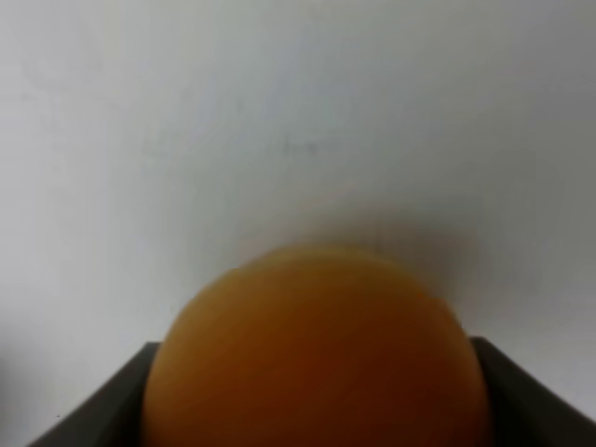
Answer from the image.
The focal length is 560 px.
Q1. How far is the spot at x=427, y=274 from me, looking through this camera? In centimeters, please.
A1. 13.5 cm

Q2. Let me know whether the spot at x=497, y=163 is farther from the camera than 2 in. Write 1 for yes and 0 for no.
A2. 1

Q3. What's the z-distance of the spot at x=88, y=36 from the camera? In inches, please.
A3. 4.7 in

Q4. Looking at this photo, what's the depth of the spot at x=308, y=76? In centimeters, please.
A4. 11.9 cm

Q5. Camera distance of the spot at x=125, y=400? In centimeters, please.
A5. 10.6 cm

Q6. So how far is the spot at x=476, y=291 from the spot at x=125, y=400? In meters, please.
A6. 0.083 m

